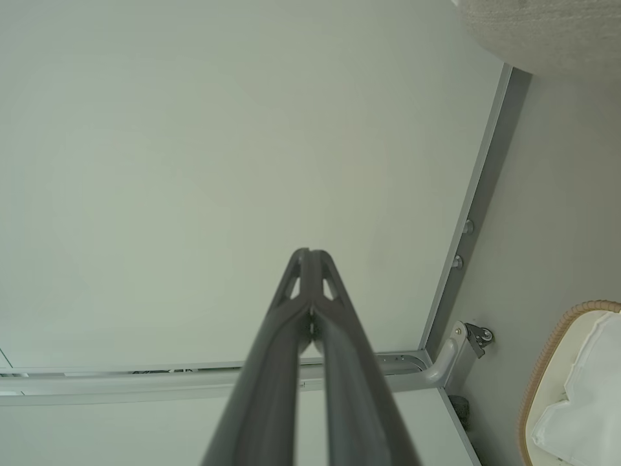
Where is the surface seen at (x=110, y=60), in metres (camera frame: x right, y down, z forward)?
(-0.329, -0.284, 0.501)

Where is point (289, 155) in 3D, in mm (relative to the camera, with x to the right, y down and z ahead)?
(-41, -153, 623)

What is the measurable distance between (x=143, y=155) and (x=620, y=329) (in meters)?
0.751

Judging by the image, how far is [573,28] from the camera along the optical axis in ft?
0.608

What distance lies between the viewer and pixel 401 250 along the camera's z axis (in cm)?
76.4

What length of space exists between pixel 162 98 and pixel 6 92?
257 millimetres

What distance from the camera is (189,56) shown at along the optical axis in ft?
1.700

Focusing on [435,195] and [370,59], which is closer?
[370,59]

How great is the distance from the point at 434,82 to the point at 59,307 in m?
0.951

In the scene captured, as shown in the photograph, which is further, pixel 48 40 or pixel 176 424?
pixel 176 424

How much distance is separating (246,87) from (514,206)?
1.915 feet

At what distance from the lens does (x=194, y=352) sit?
2.778 ft

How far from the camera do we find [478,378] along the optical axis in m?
0.791

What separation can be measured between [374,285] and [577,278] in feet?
1.324

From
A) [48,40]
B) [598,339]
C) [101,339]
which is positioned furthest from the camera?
[101,339]

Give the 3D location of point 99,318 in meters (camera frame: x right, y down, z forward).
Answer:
(-0.520, 0.212, 0.757)

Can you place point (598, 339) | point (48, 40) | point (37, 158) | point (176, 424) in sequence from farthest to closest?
point (176, 424), point (37, 158), point (48, 40), point (598, 339)

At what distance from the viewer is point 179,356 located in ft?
2.788

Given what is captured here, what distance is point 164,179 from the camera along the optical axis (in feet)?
2.003

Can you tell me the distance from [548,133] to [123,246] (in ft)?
2.833

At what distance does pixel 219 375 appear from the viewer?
0.828 meters

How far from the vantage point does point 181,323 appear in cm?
79.0

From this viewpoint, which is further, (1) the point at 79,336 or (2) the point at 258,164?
(1) the point at 79,336
